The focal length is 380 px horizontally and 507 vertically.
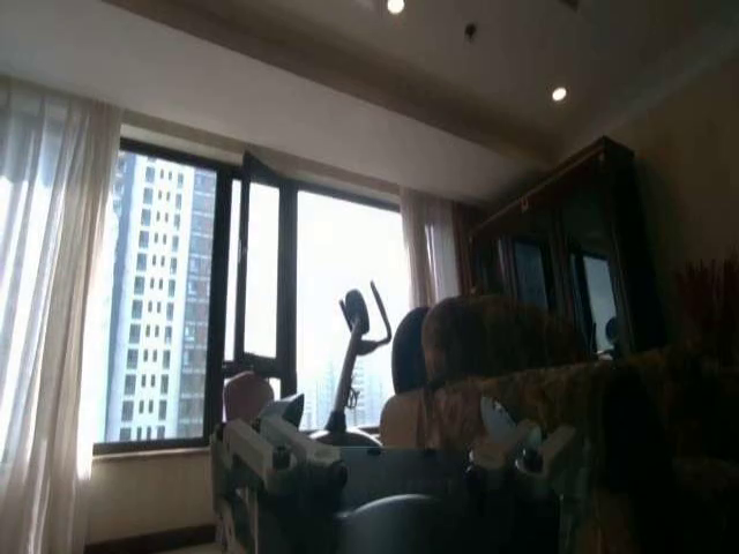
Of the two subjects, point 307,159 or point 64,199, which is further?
point 307,159

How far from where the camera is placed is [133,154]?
307.8 cm

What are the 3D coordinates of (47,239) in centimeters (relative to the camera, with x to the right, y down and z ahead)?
(-217.2, -21.2, 248.4)

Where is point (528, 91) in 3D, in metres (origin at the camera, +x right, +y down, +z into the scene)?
(1.258, -1.166, 3.055)

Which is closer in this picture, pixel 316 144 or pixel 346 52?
pixel 346 52

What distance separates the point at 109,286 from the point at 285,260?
136.6cm

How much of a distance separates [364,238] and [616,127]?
2387 mm

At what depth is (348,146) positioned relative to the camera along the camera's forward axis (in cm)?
330.9

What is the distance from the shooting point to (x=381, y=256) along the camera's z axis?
398.2cm

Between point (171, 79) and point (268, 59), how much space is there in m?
0.720

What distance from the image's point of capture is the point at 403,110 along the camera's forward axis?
9.797 ft

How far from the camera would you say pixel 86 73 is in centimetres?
257.1

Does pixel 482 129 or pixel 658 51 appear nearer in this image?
pixel 658 51

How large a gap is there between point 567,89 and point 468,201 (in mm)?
1359

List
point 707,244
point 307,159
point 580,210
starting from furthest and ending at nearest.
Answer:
point 307,159
point 580,210
point 707,244

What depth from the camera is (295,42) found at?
8.591ft

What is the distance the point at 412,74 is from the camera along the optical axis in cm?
290.4

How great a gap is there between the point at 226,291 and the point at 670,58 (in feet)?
12.072

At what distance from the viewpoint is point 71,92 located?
8.976 feet

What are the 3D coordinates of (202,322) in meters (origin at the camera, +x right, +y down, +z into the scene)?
(-1.391, 0.247, 3.037)

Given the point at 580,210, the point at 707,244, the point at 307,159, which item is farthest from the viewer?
the point at 307,159

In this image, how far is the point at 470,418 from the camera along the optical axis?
3.622 ft

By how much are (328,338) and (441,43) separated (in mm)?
2100
